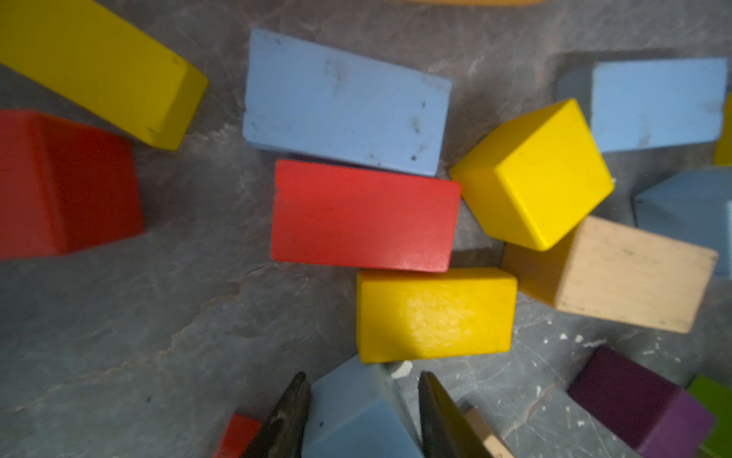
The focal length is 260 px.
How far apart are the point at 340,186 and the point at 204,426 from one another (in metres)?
0.101

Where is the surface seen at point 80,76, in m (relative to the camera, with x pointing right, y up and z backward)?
(-0.073, 0.037, -0.066)

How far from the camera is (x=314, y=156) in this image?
80 millimetres

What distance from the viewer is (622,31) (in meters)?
0.103

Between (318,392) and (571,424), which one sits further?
(571,424)

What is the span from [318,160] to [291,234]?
0.082 ft

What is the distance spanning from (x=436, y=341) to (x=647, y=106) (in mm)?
110

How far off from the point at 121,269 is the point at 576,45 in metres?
0.184

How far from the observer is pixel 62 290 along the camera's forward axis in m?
0.084

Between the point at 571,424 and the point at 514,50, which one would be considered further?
the point at 571,424

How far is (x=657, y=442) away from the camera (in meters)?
0.098

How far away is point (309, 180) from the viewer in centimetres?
7.7

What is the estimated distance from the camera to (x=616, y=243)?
0.265 ft

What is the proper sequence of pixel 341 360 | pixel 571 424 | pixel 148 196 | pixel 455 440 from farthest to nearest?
pixel 571 424 → pixel 341 360 → pixel 148 196 → pixel 455 440

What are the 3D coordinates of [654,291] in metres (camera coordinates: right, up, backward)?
(0.099, -0.019, -0.086)

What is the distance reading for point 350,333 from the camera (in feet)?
0.337

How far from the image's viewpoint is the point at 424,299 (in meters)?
0.090

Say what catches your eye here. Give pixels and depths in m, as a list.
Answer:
- light-blue block [356, 412]: 0.076 m
